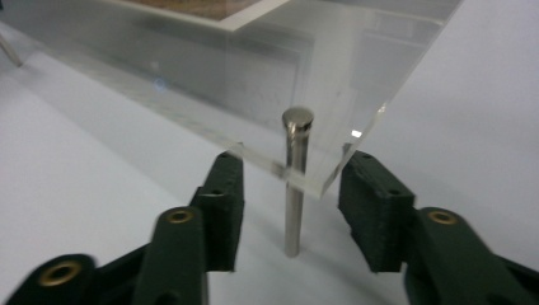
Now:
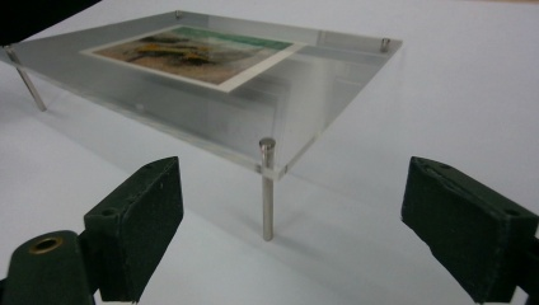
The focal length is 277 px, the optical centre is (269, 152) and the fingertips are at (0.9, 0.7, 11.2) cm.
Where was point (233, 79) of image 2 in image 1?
[241, 13]
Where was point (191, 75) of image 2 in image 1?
[182, 9]
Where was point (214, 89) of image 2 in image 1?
[214, 27]
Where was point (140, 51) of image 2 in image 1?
out of view
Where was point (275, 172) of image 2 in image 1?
[307, 180]
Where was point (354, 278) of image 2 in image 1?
out of view
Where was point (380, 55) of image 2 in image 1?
out of view
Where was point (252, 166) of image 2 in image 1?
[268, 164]
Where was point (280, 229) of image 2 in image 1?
[308, 243]
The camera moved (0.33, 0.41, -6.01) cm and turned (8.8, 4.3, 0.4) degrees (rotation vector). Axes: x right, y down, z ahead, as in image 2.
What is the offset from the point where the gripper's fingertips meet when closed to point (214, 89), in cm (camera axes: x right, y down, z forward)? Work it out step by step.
Match in image 1: (214, 27)
Lens distortion: small
Without the rotation = (214, 27) rotated by (-8.8, -4.3, -0.4) degrees = (195, 74)
Parallax in x = 195 - 214 = -19 px
Pixels from centre = 195 - 269 = -74 px
Depth = (focal length * move right - pixels from centre * move ahead) / parallax = (277 * 0.33 - (-74) * (-6.01)) / (-19) = (91.41 - 444.74) / (-19) = -353.33 / (-19) = 18.6 cm
Right of the camera = (x - centre x) * depth / focal length = (214 - 269) * 18.6 / 277 = -3.7 cm
Down from the camera = (y - centre y) * depth / focal length = (89 - 152) * 18.6 / 277 = -4.2 cm
From the fingertips = (right, down, depth) - fingertips = (-3.7, -4.2, 18.6) - (0.9, 0.7, 11.2) = (-4.6, -4.9, 7.4) cm
Would the fingertips close on that exact spot? no
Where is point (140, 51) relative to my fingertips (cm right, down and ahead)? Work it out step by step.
Match in image 1: out of view, so can't triangulate
Estimated depth ~ 25.7 cm
Right of the camera = (x - centre x) * depth / focal length = (140 - 269) * 25.7 / 277 = -12.0 cm
Down from the camera = (y - centre y) * depth / focal length = (51 - 152) * 25.7 / 277 = -9.4 cm
From the fingertips = (right, down, depth) - fingertips = (-12.0, -9.4, 25.7) - (0.9, 0.7, 11.2) = (-12.9, -10.1, 14.5) cm
Would the fingertips close on that exact spot? no
